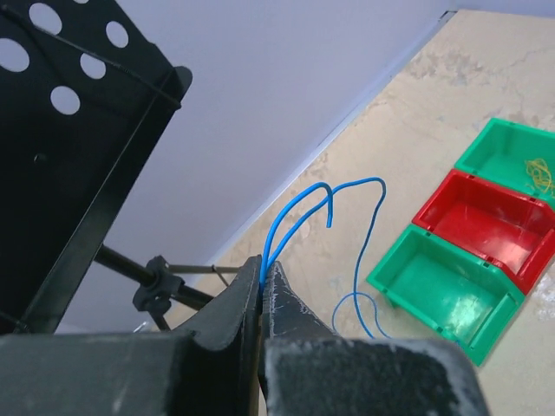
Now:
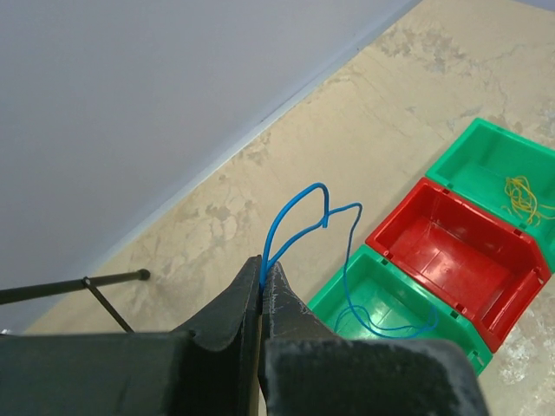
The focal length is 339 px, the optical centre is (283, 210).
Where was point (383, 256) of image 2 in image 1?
[427, 230]
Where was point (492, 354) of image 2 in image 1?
[524, 295]
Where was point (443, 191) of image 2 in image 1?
[469, 176]
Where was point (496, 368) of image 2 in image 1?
[533, 310]
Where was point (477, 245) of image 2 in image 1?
[506, 217]
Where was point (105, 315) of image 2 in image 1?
hidden
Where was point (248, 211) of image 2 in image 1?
[317, 215]
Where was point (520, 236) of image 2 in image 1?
[535, 202]
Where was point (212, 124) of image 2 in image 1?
[281, 152]
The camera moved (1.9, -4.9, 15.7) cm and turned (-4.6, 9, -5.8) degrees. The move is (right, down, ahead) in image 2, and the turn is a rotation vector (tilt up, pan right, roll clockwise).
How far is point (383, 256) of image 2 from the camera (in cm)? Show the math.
In image 1: (427, 230)
Lens distortion: small
Without the rotation = (427, 230) rotated by (4.6, -9, 5.8) degrees = (366, 213)
Parallax in y = 213 - 256 = -43 px
Pixels from centre = 213 - 210 = 3 px
Depth = (focal length * move down - pixels from centre * move ahead) / parallax = (339 * (-4.9) - 3 * 15.7) / (-43) = (-1661.1 - 47.1) / (-43) = -1708.2 / (-43) = 39.7 cm
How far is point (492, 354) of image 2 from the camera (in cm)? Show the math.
In image 1: (524, 295)
Lens distortion: small
Without the rotation = (524, 295) rotated by (4.6, -9, 5.8) degrees = (441, 279)
Parallax in y = 279 - 354 = -75 px
Pixels from centre = 279 - 210 = 69 px
Depth = (focal length * move down - pixels from centre * move ahead) / parallax = (339 * (-4.9) - 69 * 15.7) / (-75) = (-1661.1 - 1083.3) / (-75) = -2744.4 / (-75) = 36.6 cm
